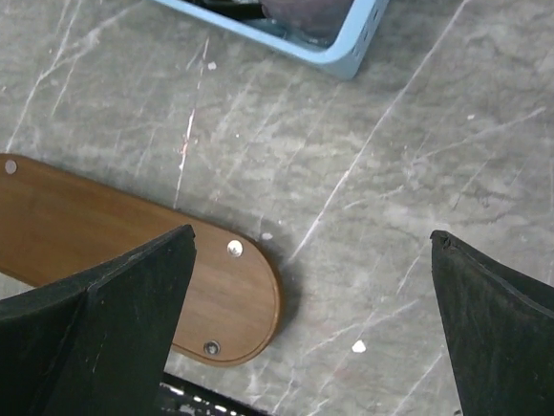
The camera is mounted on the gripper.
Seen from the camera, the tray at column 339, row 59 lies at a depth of nine inches.
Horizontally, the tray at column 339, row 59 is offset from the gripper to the right.
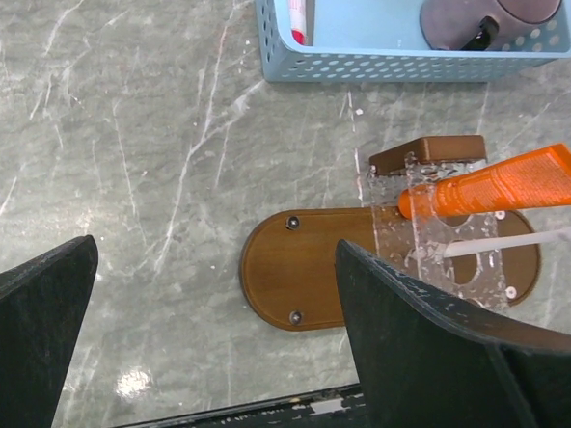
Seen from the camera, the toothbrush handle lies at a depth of twelve inches.
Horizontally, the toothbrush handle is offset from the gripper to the right.
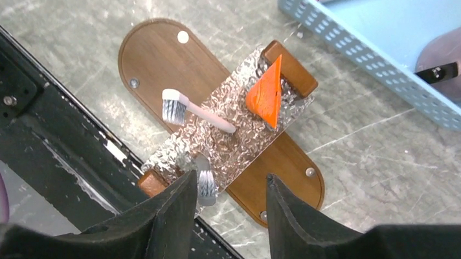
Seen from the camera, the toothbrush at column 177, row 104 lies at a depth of six inches.
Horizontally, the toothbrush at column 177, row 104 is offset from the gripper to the left.
